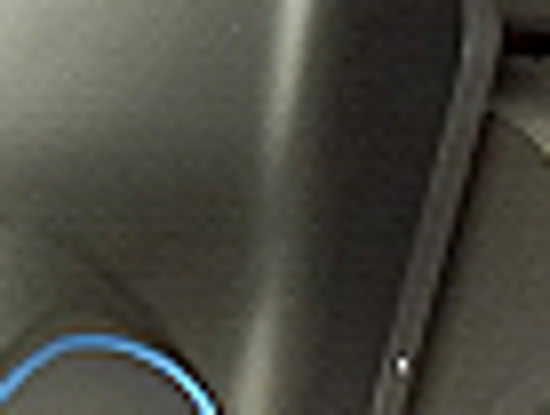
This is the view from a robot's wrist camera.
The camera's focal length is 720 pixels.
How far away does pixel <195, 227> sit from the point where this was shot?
8.8 inches
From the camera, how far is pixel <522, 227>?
8.0 inches
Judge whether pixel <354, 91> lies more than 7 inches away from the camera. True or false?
true
